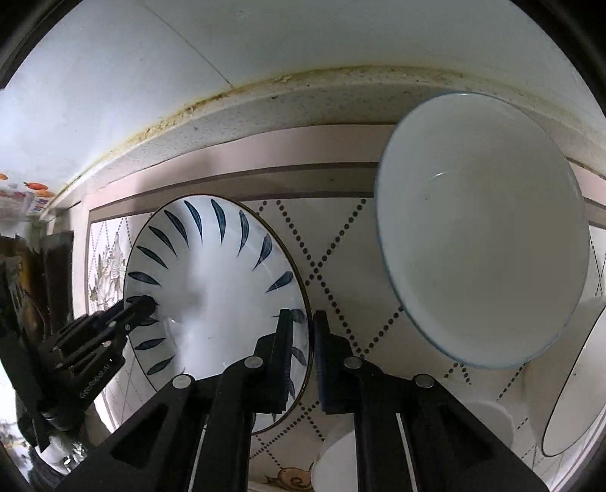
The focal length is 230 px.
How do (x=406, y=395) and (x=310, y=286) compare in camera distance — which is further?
(x=310, y=286)

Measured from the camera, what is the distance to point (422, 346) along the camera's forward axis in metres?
0.12

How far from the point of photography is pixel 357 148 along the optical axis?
13.9 cm

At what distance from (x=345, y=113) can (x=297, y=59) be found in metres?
0.05

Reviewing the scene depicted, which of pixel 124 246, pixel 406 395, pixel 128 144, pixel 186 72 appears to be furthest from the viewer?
pixel 124 246

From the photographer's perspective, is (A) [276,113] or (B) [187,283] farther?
(B) [187,283]

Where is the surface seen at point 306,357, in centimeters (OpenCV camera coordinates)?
(0.2, 5.9, 12.8)

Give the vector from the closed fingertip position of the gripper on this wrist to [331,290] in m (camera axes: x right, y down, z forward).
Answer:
(0.016, -0.015, 0.014)

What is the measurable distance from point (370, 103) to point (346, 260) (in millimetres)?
100

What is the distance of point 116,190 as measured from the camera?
227 millimetres

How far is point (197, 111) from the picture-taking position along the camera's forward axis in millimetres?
136

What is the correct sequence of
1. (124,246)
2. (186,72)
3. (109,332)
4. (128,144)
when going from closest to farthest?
(186,72)
(109,332)
(128,144)
(124,246)

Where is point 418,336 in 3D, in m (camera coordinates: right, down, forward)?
(0.071, 0.050, 0.126)

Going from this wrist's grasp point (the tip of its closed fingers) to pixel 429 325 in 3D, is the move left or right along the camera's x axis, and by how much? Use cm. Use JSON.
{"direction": "right", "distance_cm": 4.4}

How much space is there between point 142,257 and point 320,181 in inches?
6.11

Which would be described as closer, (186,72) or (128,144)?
(186,72)

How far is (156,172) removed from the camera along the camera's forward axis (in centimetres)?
19.8

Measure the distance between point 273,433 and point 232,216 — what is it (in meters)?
0.17

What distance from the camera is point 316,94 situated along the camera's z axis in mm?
117

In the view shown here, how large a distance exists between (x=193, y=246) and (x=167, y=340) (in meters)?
0.09

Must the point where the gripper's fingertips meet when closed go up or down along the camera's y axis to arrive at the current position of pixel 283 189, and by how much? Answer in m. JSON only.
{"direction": "up", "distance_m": 0.082}

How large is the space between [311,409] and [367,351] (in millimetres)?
62

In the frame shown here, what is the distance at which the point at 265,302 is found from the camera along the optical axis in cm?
14.8

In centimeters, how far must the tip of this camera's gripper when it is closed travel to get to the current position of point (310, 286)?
2.5

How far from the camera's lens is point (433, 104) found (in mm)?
71

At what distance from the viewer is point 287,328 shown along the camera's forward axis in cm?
10.0

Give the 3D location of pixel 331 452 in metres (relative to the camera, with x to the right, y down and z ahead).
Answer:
(0.022, 0.156, 0.136)
